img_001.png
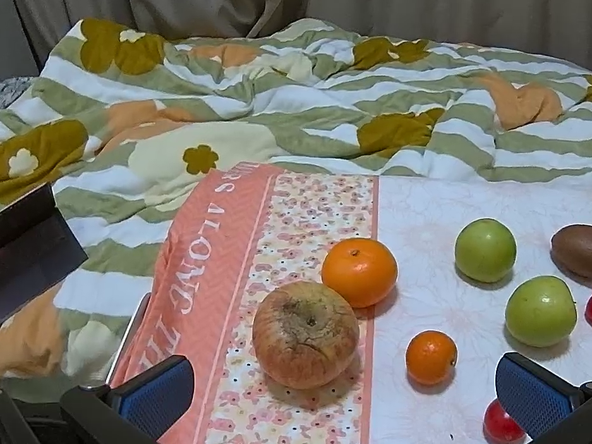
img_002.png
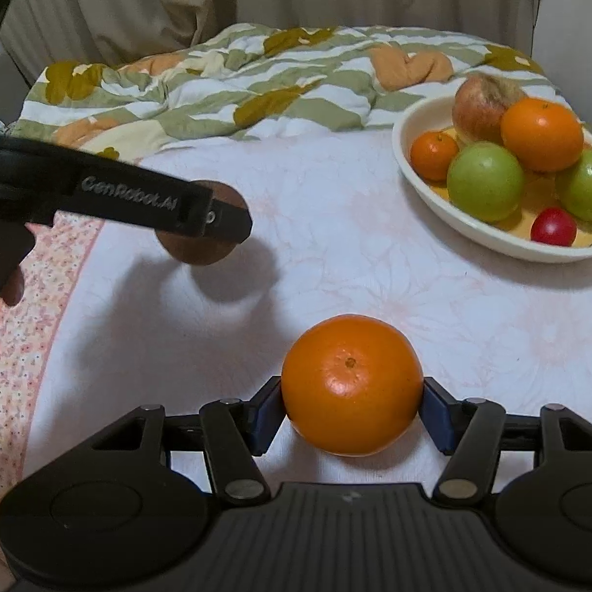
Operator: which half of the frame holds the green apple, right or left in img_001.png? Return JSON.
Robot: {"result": "right"}
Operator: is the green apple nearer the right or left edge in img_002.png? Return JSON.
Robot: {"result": "right"}
